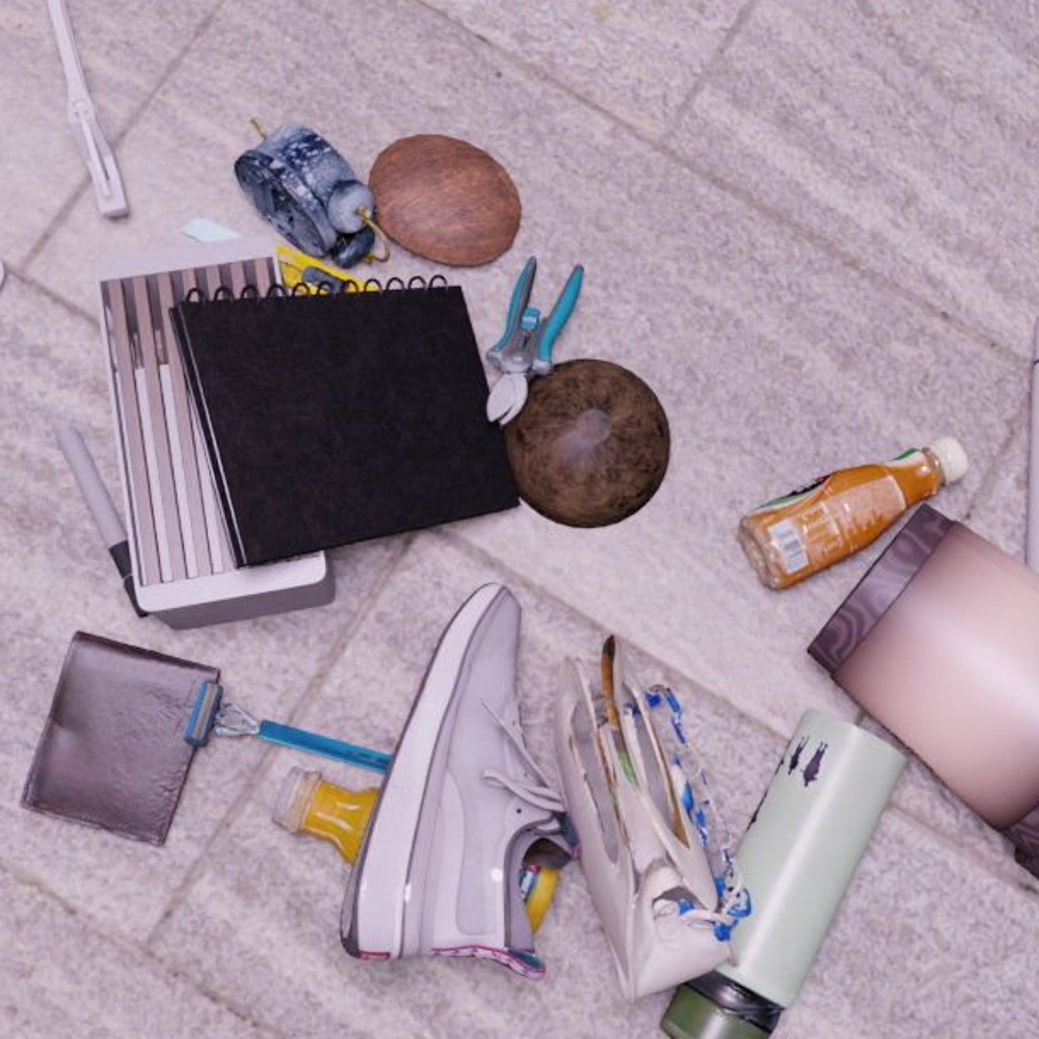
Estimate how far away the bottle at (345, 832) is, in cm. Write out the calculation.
Edge pixels: (277, 790), (549, 906)
Real size across the line of sight ≈ 19.1 cm
Apparent size = sqrt((549 - 277)^2 + (906 - 790)^2) = 296 px
Focal length ≈ 1560 px
Distance = focal length * real size / apparent size = 1560 * 19.1 / 296 = 100.7 cm
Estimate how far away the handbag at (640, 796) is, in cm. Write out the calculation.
Edge pixels: (577, 658), (689, 981)
Real size across the line of sight ≈ 20.8 cm
Apparent size = sqrt((689 - 577)^2 + (981 - 658)^2) = 342 px
Distance = focal length * real size / apparent size = 1560 * 20.8 / 342 = 94.9 cm
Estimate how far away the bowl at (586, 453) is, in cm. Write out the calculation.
Edge pixels: (586, 358), (586, 528)
Real size across the line of sight ≈ 11.8 cm
Apparent size = 528 - 358 = 170 px
Distance = focal length * real size / apparent size = 1560 * 11.8 / 170 = 108.3 cm
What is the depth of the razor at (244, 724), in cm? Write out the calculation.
Edge pixels: (191, 708), (384, 772)
Real size across the line of sight ≈ 13.4 cm
Apparent size = sqrt((384 - 191)^2 + (772 - 708)^2) = 203 px
Distance = focal length * real size / apparent size = 1560 * 13.4 / 203 = 103.0 cm
